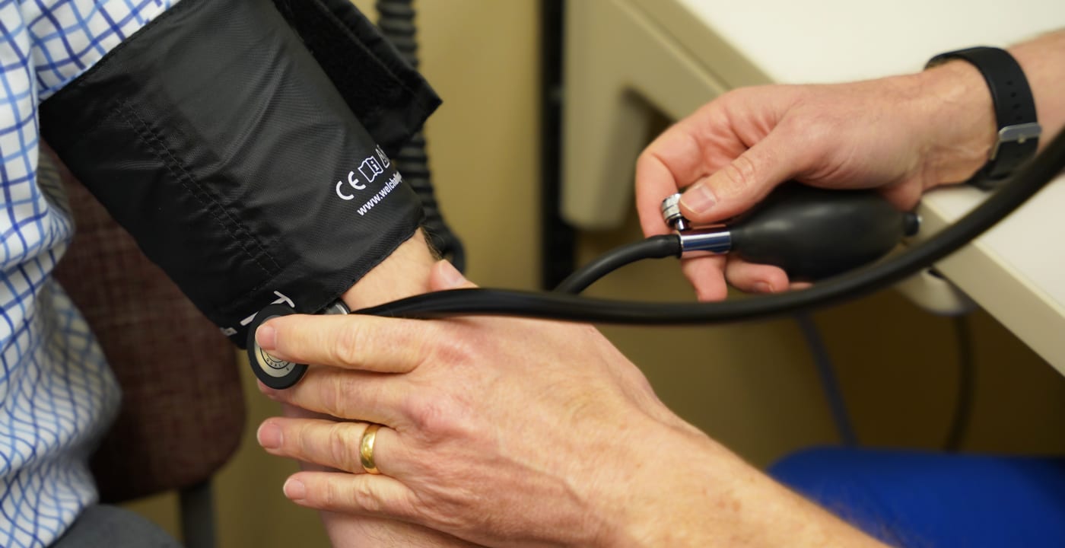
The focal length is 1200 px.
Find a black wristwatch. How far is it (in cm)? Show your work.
Position in the image: (1004, 111)
Opposite edges: (988, 47), (1015, 170)
Apparent size = sqrt((1015 - 988)^2 + (170 - 47)^2) = 126 px
True size ≈ 6.0 cm
Distance from the camera = focal length * true size / apparent size = 1200 * 6.0 / 126 = 57.1 cm
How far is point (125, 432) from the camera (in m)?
0.637
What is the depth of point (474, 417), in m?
0.483
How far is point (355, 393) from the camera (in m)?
0.488
